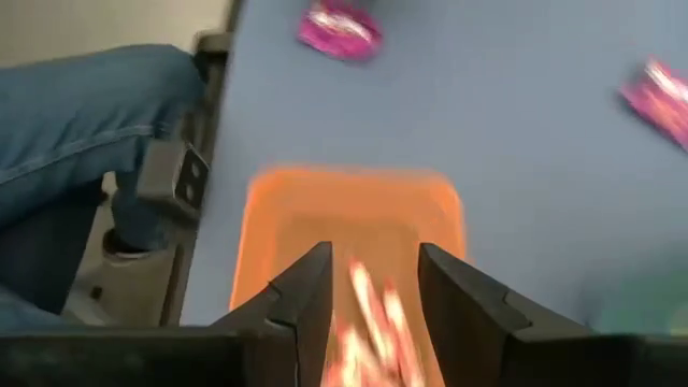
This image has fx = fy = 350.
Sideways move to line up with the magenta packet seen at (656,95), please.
Probably 28.0 centimeters right.
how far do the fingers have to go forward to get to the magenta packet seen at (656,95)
It's 24.1 centimeters.
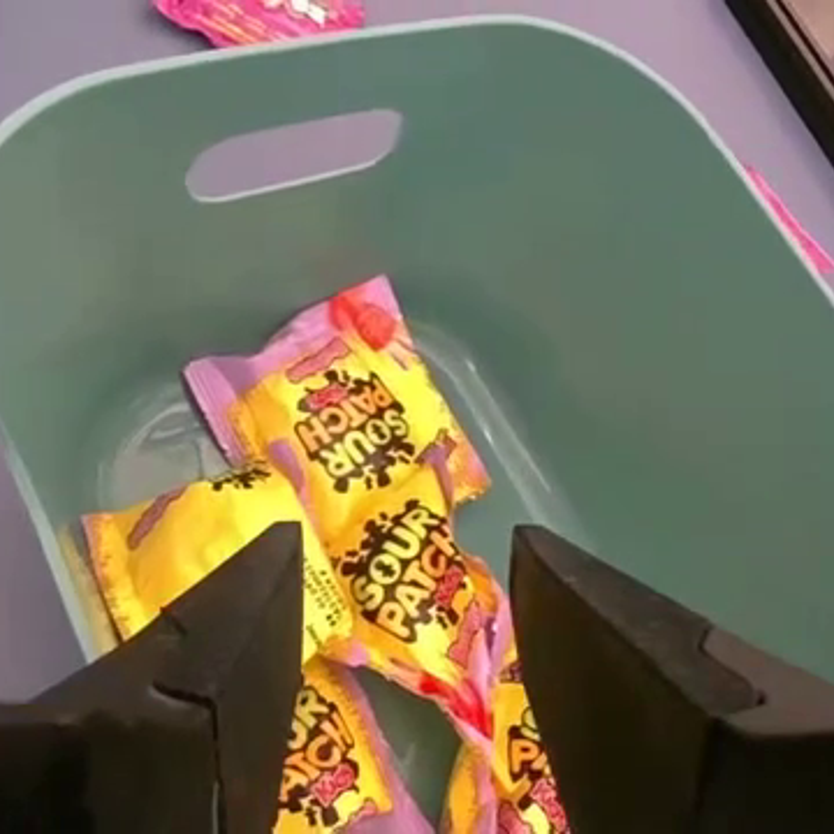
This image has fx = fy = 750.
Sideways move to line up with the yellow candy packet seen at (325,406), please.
Probably 1.7 centimeters left.
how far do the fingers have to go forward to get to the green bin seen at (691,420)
It's 11.2 centimeters.
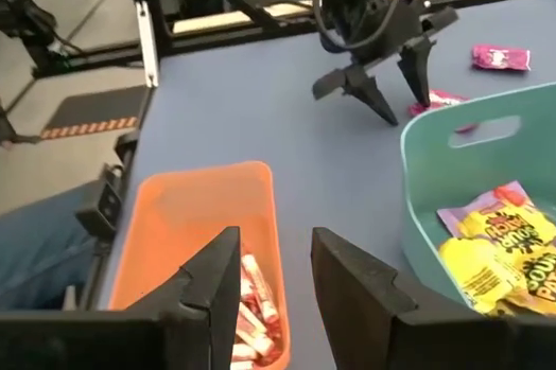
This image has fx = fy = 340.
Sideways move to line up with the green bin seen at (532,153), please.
Probably 23.5 centimeters right.
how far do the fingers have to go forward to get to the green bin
It's 18.8 centimeters.
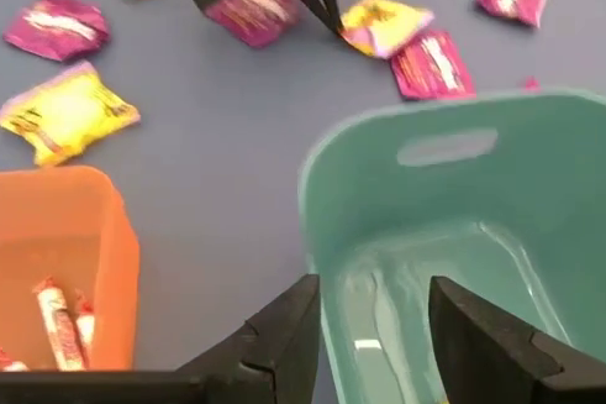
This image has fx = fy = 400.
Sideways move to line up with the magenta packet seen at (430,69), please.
Probably 6.9 centimeters right.
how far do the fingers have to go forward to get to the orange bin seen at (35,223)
It's 13.4 centimeters.
